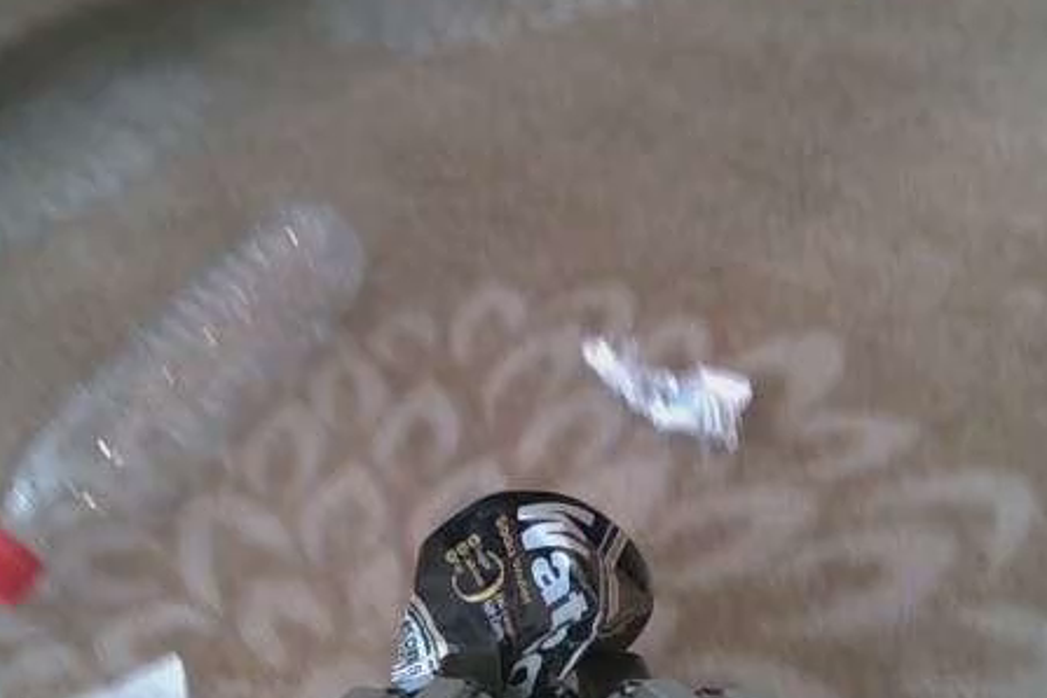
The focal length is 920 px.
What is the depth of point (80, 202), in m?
0.67
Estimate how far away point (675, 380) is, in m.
0.35
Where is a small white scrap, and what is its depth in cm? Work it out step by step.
Position in the image: (699, 401)
Endpoints: (596, 373), (741, 413)
Size in pixels = √((741 - 596)² + (413 - 373)²) = 150 px
Actual size ≈ 5.6 cm
Distance from the camera = focal length × actual size / size in pixels = 920 × 5.6 / 150 = 34.3 cm
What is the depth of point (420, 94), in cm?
65.2
